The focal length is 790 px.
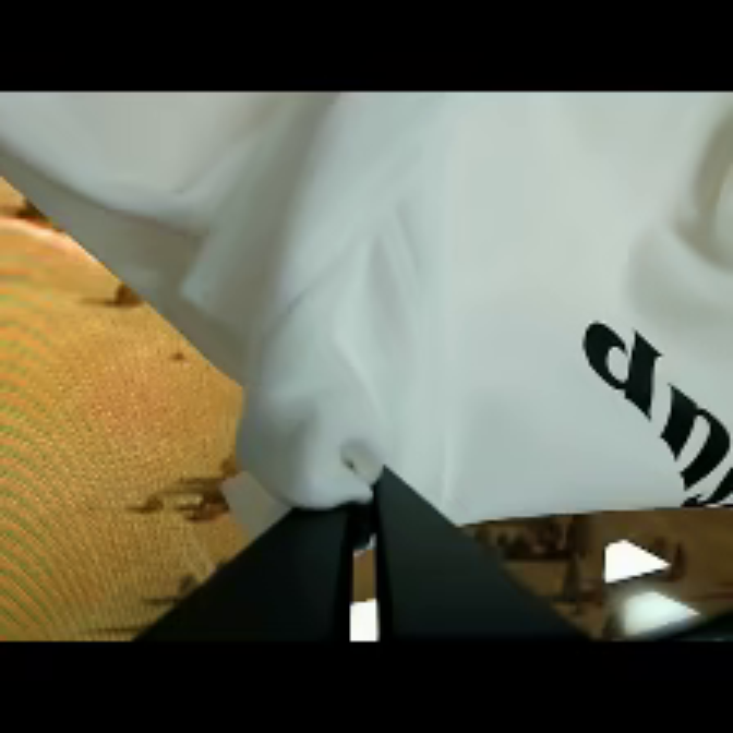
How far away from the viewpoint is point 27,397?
0.228 m

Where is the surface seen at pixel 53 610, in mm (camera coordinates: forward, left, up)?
(243, 89, -72)

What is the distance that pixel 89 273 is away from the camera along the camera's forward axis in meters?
0.231

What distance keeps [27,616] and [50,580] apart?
0.041ft

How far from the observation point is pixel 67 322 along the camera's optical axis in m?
0.230

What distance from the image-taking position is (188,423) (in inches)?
9.86

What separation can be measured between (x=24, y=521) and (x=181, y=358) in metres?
0.068

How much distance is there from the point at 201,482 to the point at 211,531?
1.7cm

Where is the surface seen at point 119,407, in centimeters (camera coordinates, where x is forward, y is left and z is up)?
(24.1, 6.8, -0.9)

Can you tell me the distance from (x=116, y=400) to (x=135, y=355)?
15 millimetres

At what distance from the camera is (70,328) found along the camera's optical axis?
0.230 meters

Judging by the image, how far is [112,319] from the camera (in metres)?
0.235

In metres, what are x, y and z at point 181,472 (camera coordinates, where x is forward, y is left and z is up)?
(0.252, 0.051, -0.030)

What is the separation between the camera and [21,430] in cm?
23.0

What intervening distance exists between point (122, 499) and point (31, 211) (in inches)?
3.57

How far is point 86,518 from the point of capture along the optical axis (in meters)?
0.243

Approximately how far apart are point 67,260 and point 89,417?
4.7cm

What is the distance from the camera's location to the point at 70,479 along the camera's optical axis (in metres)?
0.238
